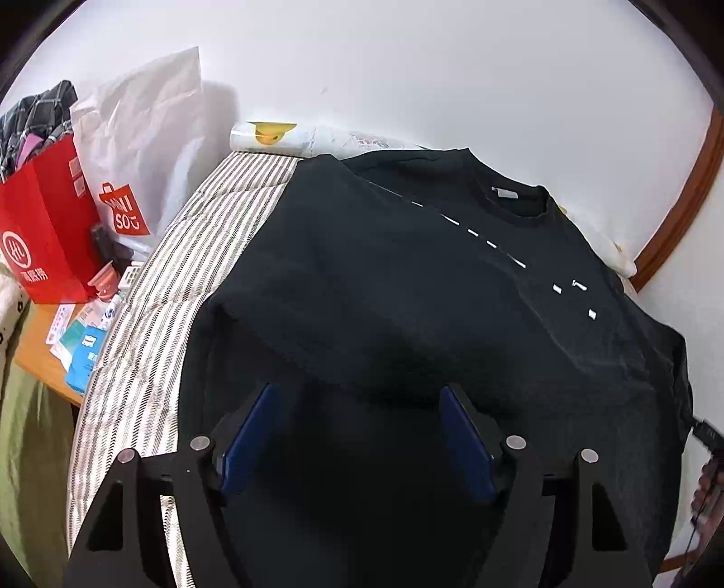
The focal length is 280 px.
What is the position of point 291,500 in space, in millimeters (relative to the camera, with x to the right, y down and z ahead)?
(-31, 89, 108)

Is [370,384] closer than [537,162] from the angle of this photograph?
Yes

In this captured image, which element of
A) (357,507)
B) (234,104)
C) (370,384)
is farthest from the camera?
(234,104)

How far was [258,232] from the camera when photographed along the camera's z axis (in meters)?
0.193

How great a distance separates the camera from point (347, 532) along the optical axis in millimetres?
103

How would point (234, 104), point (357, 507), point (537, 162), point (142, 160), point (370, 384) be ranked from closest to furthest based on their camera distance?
point (357, 507)
point (370, 384)
point (142, 160)
point (234, 104)
point (537, 162)

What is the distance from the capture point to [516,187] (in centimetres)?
33.6

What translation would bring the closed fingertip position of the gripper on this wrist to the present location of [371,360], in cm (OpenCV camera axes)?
(0.9, -0.8, 2.9)

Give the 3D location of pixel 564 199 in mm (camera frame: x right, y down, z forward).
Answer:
(396, -219, 388)

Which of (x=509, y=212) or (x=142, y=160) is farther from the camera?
(x=509, y=212)

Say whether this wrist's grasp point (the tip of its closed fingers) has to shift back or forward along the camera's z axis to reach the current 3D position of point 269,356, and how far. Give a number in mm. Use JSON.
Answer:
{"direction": "forward", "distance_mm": 22}

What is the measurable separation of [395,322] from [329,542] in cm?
13.5

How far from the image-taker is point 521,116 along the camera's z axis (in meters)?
0.296

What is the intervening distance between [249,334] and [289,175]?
22.5cm

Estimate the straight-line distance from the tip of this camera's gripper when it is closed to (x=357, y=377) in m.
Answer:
0.023

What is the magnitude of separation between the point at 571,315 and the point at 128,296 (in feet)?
1.407

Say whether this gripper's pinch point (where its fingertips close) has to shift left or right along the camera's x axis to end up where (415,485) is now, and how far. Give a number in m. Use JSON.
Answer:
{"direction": "right", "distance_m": 0.030}

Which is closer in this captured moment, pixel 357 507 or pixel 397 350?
pixel 357 507

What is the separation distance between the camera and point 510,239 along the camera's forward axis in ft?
0.980

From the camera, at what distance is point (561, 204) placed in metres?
0.396

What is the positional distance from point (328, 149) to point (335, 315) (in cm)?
25.8

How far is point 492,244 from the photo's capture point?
27.4 centimetres

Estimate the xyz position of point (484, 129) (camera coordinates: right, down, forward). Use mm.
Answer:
(196, -284, 324)

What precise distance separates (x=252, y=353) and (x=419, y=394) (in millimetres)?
99

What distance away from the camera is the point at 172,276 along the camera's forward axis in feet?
0.594

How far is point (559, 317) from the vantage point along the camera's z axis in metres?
0.235

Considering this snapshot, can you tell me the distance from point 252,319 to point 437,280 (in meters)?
0.140
